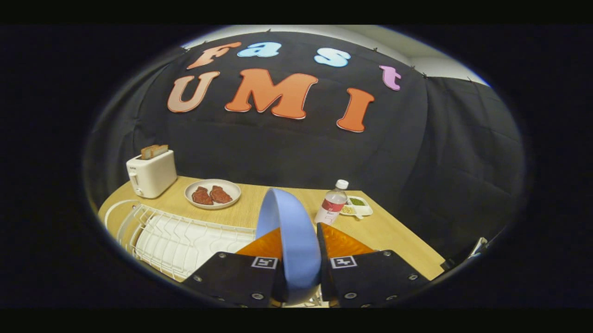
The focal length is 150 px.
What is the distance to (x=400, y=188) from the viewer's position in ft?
2.707

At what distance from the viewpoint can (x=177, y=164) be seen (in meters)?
0.601

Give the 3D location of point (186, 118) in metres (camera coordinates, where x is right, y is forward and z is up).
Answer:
(-0.532, 0.519, 0.294)

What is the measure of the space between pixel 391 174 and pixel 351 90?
57.7 cm

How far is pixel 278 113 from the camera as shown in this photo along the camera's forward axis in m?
0.586

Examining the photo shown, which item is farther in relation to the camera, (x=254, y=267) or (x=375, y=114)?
(x=375, y=114)

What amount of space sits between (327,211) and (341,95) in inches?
22.36

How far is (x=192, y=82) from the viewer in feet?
1.456

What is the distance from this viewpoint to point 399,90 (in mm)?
588

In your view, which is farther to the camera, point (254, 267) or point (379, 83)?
point (379, 83)

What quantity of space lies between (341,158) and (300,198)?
30.3 centimetres

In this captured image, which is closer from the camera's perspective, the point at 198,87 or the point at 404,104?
the point at 198,87

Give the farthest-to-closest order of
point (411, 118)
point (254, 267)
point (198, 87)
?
1. point (411, 118)
2. point (198, 87)
3. point (254, 267)

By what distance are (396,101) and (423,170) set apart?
506 millimetres

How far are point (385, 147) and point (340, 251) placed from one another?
0.795 meters

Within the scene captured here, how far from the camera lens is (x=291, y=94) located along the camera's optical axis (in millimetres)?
557

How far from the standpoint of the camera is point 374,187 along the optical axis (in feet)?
2.653

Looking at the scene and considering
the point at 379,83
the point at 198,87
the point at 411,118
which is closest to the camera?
the point at 198,87

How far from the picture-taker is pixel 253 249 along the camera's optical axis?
90mm

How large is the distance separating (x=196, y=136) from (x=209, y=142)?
80 millimetres

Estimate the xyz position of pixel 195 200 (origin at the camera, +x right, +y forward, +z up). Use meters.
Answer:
(-0.334, 0.394, -0.103)

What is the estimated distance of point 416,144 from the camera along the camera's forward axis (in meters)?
0.710

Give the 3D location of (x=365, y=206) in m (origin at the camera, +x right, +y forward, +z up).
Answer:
(0.271, 0.574, -0.163)
